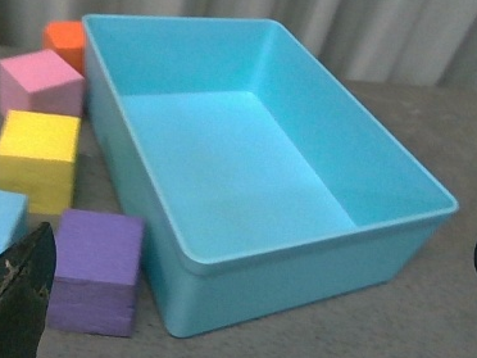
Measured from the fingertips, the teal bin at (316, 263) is twenty-eight centimetres away.
